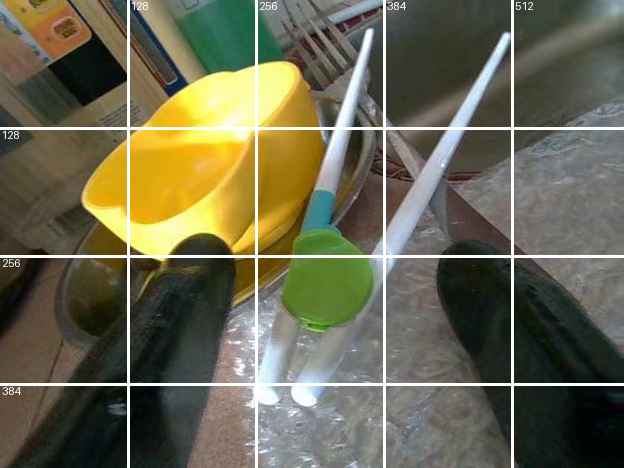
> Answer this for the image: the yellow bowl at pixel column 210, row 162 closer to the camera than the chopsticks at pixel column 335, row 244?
nope
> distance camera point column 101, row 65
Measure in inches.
11.0 inches
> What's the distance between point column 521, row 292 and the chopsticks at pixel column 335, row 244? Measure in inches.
1.9 inches
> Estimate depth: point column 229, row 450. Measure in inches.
4.4 inches
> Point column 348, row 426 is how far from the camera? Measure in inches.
3.8 inches
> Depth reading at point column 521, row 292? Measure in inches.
2.8 inches
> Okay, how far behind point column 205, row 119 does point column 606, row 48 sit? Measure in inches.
8.4 inches
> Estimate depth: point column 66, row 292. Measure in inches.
7.1 inches
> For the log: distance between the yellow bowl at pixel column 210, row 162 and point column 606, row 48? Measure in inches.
18.5 inches
